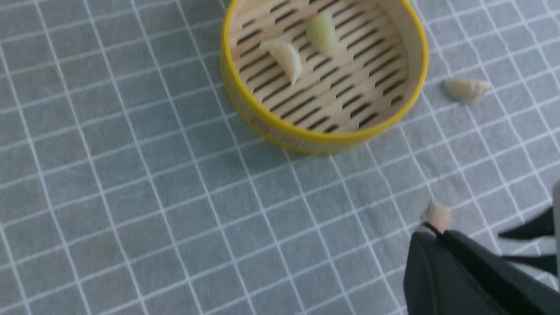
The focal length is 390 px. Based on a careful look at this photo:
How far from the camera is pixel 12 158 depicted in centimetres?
39.4

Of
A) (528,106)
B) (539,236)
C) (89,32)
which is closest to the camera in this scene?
(539,236)

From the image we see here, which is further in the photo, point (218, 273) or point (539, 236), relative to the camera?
point (218, 273)

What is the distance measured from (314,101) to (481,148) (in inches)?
9.03

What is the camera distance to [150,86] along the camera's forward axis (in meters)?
0.436

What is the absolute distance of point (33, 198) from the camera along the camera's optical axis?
1.277ft

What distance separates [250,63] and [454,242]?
363 millimetres

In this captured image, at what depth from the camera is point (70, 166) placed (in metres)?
0.402

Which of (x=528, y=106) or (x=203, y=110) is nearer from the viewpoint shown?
(x=203, y=110)

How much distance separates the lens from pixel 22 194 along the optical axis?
38.8cm

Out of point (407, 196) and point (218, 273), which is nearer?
point (218, 273)

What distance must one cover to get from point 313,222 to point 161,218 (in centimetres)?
16.0

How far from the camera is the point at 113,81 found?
430 mm

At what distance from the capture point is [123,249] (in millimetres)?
394

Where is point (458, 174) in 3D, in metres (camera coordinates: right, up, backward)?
(0.214, -0.015, -0.484)

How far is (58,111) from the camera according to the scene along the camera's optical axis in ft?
1.353

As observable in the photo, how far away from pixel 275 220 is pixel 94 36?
0.933 ft

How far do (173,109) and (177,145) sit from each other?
1.63 inches

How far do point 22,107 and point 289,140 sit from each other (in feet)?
0.904

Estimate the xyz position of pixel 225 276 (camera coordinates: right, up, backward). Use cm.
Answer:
(-5.9, -11.7, -40.4)

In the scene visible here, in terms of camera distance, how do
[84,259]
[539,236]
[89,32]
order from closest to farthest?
[539,236] → [84,259] → [89,32]

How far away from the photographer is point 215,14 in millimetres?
470

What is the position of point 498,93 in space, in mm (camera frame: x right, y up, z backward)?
(283, 91, -521)
